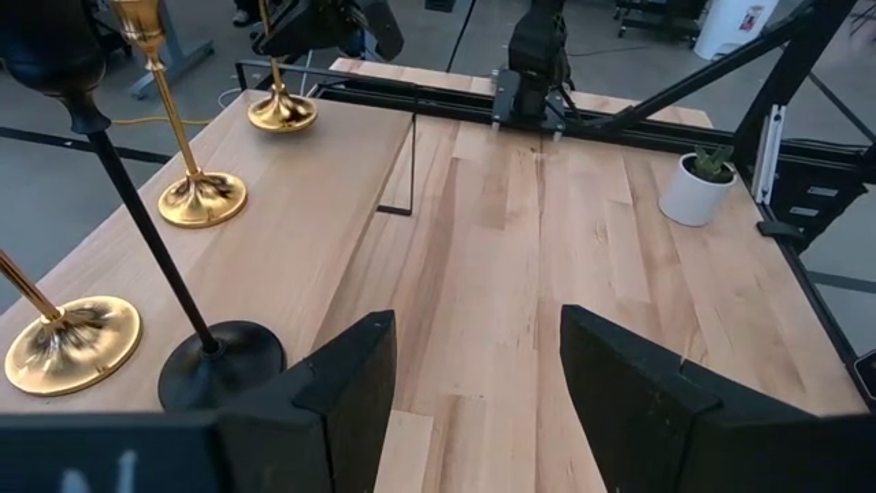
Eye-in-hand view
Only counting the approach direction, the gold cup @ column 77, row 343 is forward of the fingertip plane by 13.0 centimeters.
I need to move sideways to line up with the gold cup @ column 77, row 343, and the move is 22.8 centimeters left.
